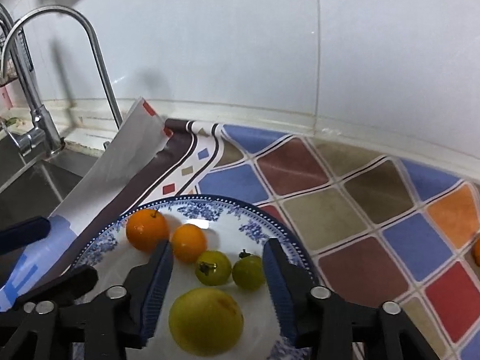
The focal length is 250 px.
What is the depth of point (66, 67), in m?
0.426
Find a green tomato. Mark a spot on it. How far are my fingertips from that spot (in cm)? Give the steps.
Where the fingertips would meet: at (219, 246), depth ~ 12.9 cm
Green tomato: at (213, 265), depth ~ 18.2 cm
Ahead = object depth - fingertip depth = 18.2 - 12.9 = 5.3 cm
Right of the fingertips ~ -0.5 cm
Down from the fingertips ~ 3.0 cm
Total distance = sqrt(ahead**2 + right**2 + down**2) = sqrt(5.3**2 + (-0.5)**2 + 3.0**2) = 6.1 cm
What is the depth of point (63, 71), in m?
0.441
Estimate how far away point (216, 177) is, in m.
0.303
